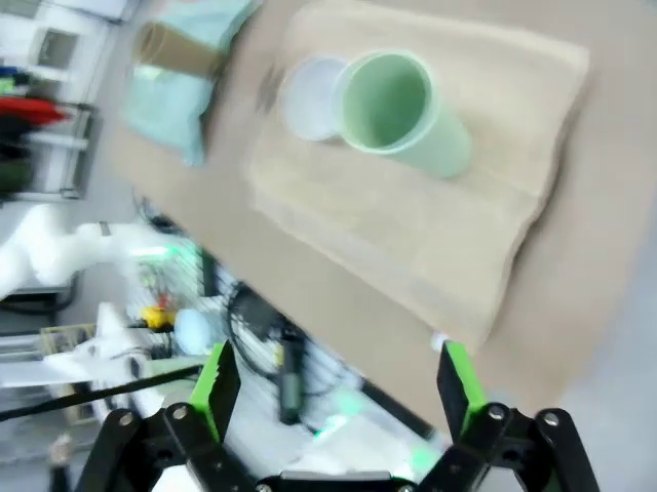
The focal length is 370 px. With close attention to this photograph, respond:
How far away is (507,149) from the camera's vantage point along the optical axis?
14.24 inches

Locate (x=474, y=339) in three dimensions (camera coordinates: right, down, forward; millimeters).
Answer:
(160, 96, 393)

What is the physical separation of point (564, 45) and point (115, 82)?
153.25 inches

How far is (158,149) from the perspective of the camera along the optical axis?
2.512 ft

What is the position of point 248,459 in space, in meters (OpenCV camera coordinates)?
(-0.211, 0.518, 0.827)

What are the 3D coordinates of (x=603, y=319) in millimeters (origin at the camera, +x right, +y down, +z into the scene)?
(279, 67, 310)

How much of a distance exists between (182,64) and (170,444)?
0.644 meters

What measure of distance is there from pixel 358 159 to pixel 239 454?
795 mm

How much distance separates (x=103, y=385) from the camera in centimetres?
116.2

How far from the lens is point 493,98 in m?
0.367

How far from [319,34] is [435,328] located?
44.0cm

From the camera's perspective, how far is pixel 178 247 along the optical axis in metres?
0.964

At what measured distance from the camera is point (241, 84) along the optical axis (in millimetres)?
603

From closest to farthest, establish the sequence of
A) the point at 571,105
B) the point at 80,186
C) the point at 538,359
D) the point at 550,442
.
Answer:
1. the point at 550,442
2. the point at 571,105
3. the point at 538,359
4. the point at 80,186

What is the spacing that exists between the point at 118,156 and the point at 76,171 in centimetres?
361.9

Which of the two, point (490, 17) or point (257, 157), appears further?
point (257, 157)

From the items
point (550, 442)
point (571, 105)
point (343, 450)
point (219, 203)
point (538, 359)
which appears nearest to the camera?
point (550, 442)

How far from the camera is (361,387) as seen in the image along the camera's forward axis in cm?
63.3

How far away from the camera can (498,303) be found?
368mm

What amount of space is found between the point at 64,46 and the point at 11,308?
3398mm

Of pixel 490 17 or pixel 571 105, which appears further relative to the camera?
pixel 490 17

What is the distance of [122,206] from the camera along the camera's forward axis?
2749mm
